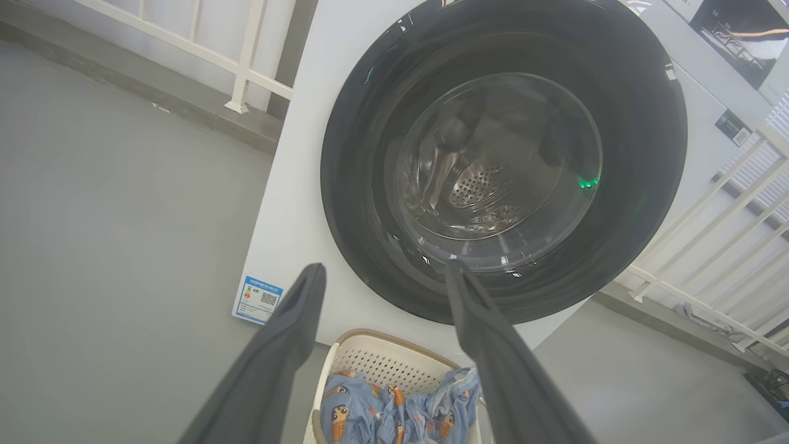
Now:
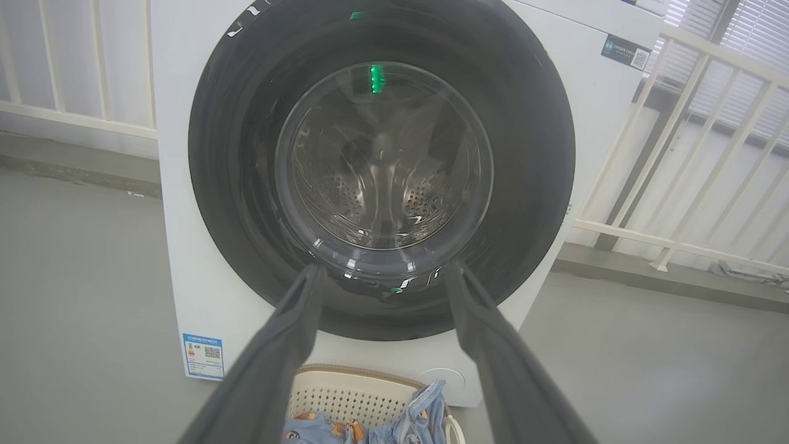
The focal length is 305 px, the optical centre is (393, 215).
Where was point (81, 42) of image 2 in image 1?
out of view
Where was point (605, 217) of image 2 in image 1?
hidden
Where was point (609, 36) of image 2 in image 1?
[727, 110]
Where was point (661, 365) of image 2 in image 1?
[625, 383]
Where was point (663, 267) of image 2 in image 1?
[639, 298]
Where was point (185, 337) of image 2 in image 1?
[247, 279]
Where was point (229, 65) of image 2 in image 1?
[409, 43]
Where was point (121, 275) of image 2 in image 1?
[153, 198]
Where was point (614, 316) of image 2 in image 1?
[591, 332]
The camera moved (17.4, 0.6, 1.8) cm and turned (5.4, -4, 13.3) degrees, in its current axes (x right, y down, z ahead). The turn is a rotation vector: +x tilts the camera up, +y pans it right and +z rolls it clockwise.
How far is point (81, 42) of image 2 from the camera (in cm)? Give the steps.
Match in image 1: out of view, so can't triangulate
Depth ≈ 95.1 cm
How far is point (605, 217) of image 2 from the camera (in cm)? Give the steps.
Match in image 1: hidden, so can't triangulate
Depth ≈ 140.1 cm
